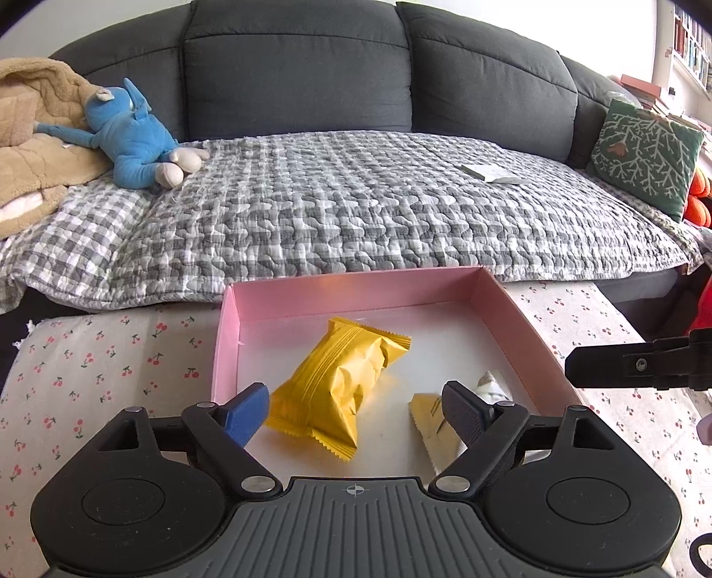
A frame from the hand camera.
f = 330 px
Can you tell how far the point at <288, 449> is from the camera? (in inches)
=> About 8.4in
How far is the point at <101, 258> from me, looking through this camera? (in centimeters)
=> About 31.9cm
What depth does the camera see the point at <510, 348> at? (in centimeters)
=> About 28.4cm
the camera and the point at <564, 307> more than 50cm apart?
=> No
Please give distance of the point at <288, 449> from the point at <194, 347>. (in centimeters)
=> About 13.5cm
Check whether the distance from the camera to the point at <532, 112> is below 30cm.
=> No
